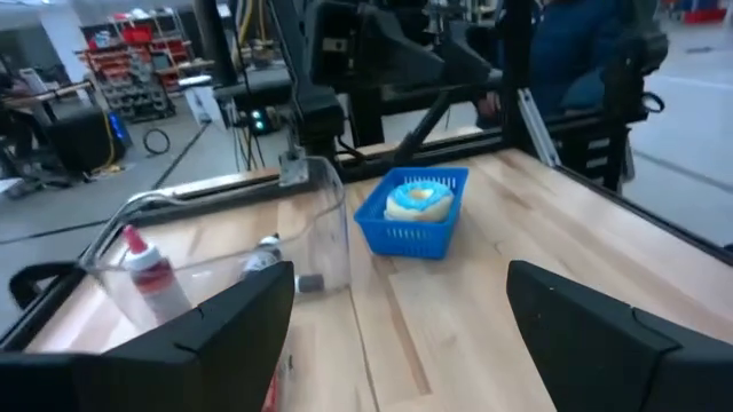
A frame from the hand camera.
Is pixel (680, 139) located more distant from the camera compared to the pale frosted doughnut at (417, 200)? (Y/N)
Y
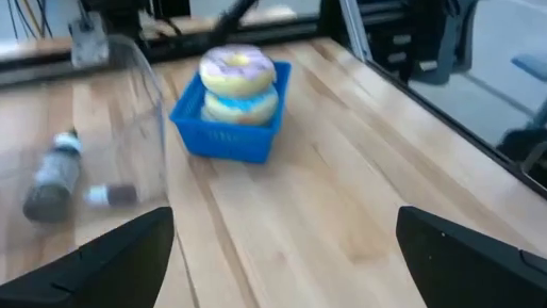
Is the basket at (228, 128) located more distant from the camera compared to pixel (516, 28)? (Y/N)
N
